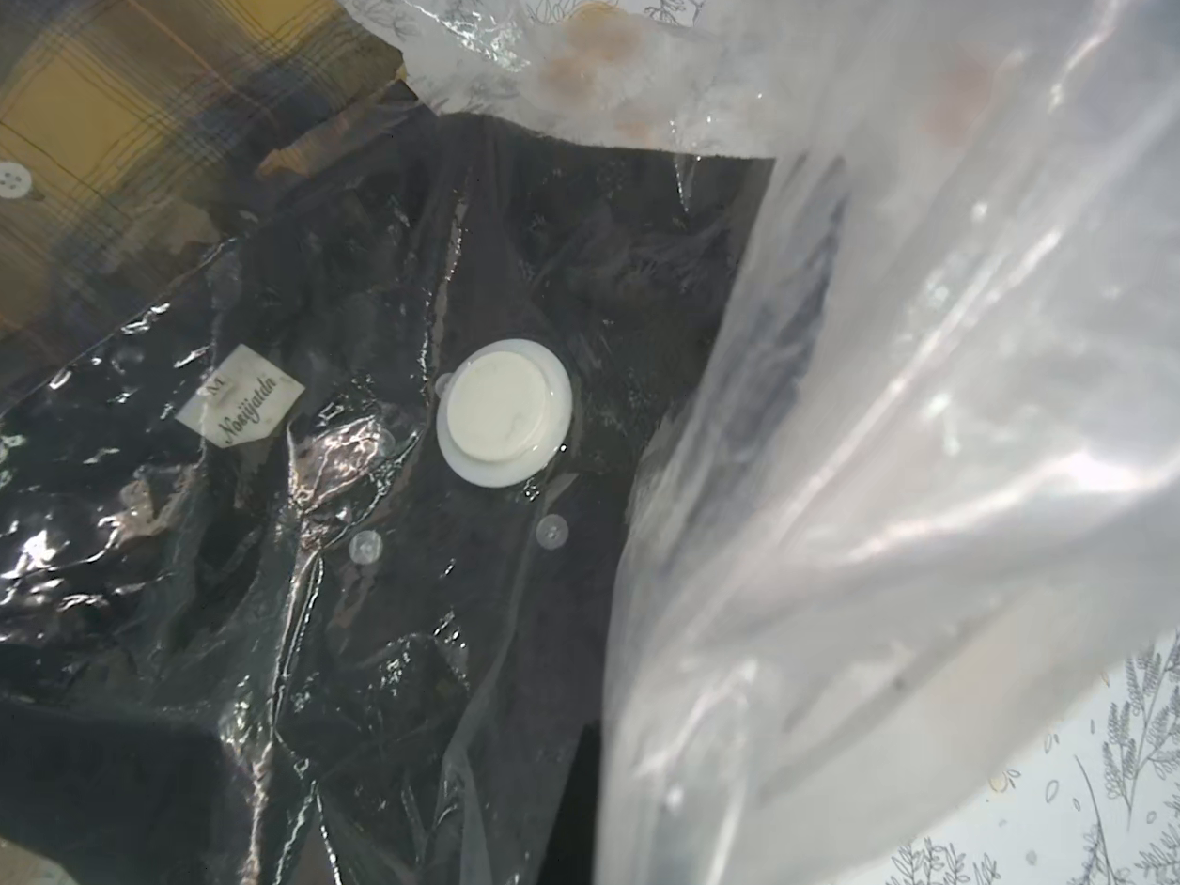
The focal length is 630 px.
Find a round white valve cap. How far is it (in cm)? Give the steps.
Pixel: (505, 409)
Edges: (504, 340), (504, 485)
Size in pixels = 485 − 340 = 145 px
Physical size ≈ 4.8 cm
Distance from the camera = focal length × physical size / size in pixels = 630 × 4.8 / 145 = 20.9 cm
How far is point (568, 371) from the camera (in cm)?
23.0
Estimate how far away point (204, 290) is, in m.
0.219
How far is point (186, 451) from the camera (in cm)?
20.6
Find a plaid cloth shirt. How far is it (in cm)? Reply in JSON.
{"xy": [17, 56], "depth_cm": 21.9}
